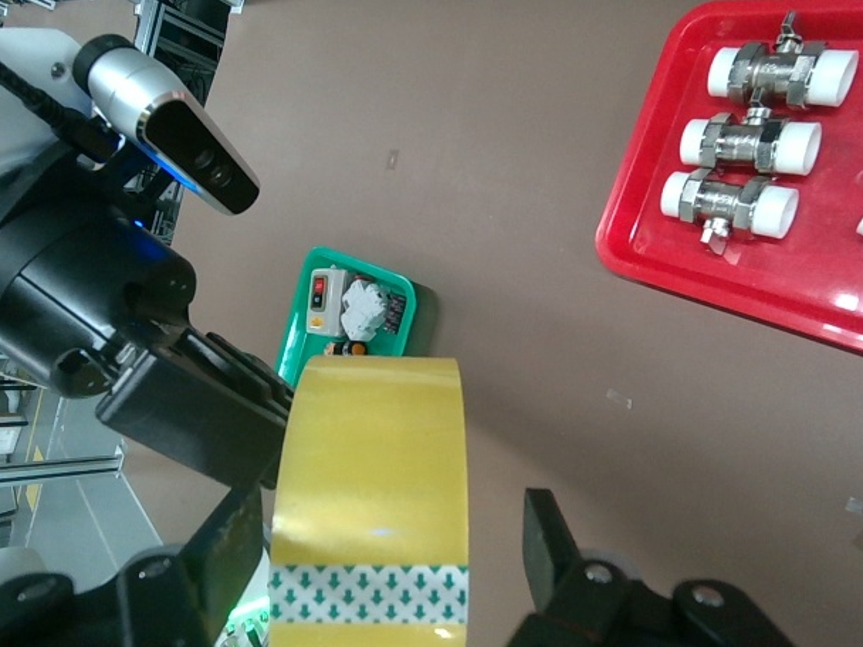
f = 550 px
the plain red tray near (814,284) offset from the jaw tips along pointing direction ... 29.4 cm
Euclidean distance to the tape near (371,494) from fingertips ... 0.9 cm
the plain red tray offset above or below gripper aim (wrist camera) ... up by 4.6 cm
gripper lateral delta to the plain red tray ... right by 33.1 cm
